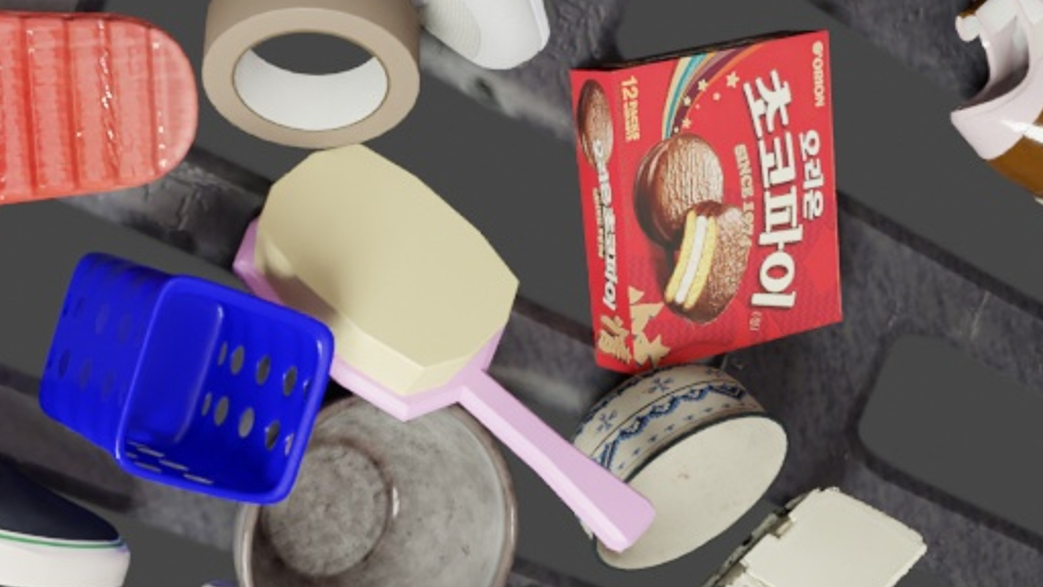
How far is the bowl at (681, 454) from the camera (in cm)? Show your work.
Edges: (574, 444), (788, 444)
Actual size ~ 11.0 cm
Size in pixels = 788 - 574 = 214 px
Focal length ~ 1870 px
Distance = focal length * actual size / size in pixels = 1870 * 11.0 / 214 = 96.1 cm
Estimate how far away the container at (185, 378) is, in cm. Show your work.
Edges: (51, 341), (315, 423)
Actual size ~ 12.0 cm
Size in pixels = sqrt((315 - 51)**2 + (423 - 341)**2) = 276 px
Distance = focal length * actual size / size in pixels = 1870 * 12.0 / 276 = 81.3 cm
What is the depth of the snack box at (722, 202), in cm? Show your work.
Edges: (705, 49), (705, 359)
Actual size ~ 16.0 cm
Size in pixels = 359 - 49 = 310 px
Distance = focal length * actual size / size in pixels = 1870 * 16.0 / 310 = 96.5 cm
